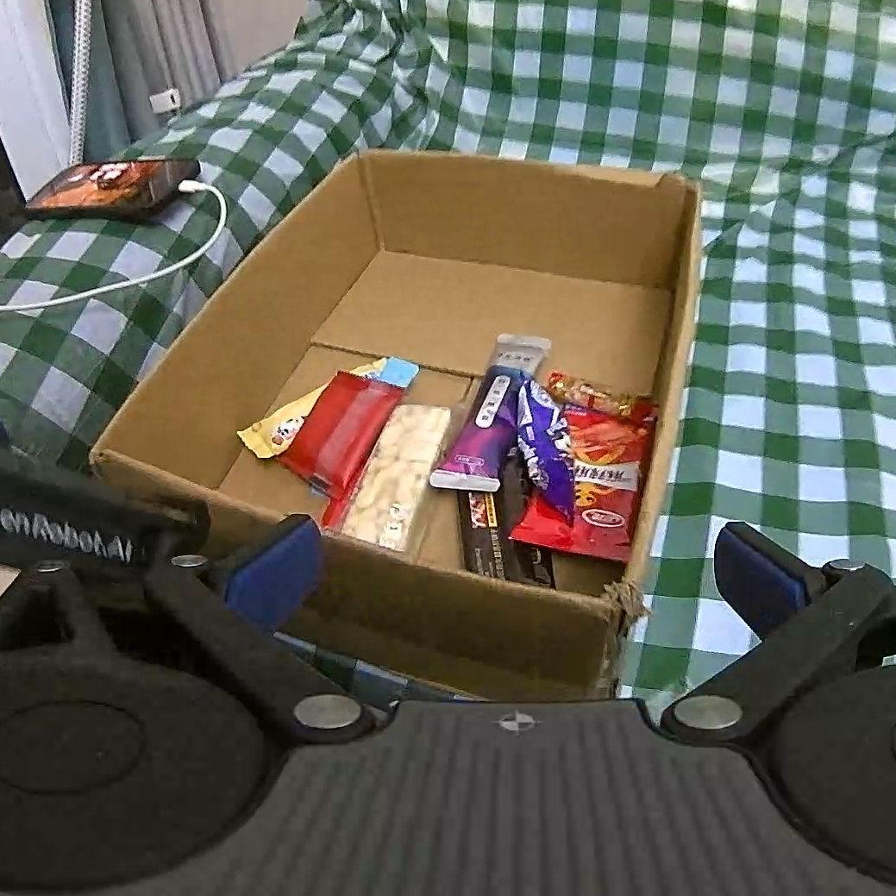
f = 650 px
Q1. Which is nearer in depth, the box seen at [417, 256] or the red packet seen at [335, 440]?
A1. The red packet, by the look of it.

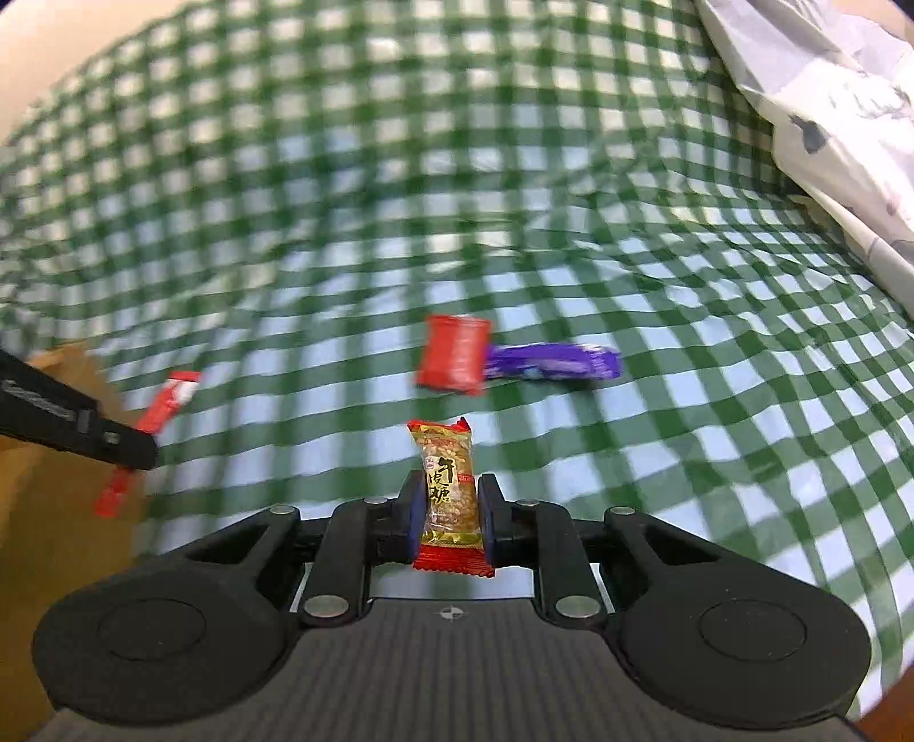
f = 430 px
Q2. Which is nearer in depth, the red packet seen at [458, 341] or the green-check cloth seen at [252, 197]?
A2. The red packet, by the look of it.

